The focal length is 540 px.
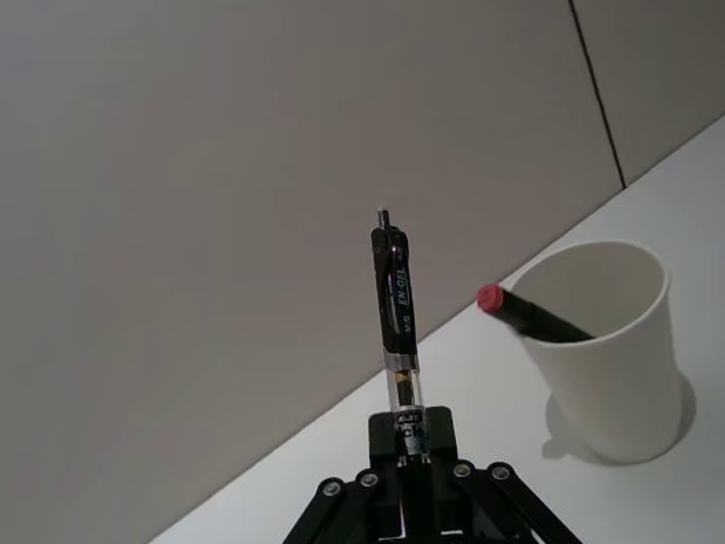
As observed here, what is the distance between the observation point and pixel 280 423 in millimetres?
468

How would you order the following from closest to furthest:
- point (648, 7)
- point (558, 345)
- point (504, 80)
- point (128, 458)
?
point (558, 345), point (128, 458), point (504, 80), point (648, 7)

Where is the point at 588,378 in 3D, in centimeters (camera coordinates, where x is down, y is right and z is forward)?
(5.3, 11.4, 26.9)

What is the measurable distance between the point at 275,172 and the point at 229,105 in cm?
5.8

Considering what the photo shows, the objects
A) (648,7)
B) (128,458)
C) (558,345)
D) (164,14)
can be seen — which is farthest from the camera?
(648,7)

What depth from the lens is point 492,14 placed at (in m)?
0.439

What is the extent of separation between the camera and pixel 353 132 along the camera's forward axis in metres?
0.422

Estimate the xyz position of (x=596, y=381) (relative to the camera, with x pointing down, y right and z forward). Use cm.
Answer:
(5.5, 11.8, 26.9)

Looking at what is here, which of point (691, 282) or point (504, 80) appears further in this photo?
point (504, 80)

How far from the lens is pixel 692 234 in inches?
17.63

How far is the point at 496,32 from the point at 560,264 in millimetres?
235

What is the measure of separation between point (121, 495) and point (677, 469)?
1.279ft

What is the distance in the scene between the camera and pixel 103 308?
0.388 meters

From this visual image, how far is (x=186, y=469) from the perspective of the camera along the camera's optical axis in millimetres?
445

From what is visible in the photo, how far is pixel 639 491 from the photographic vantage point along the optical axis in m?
0.297

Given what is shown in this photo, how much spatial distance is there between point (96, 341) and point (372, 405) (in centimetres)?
21.6

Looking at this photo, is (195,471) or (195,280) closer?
(195,280)

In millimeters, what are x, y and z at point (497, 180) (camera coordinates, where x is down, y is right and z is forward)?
(-84, 124, 488)

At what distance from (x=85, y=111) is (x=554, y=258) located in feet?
1.015

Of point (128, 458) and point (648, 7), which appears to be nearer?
point (128, 458)

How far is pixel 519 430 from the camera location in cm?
36.8

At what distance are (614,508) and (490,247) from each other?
26.1 cm

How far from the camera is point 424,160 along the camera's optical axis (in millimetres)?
454
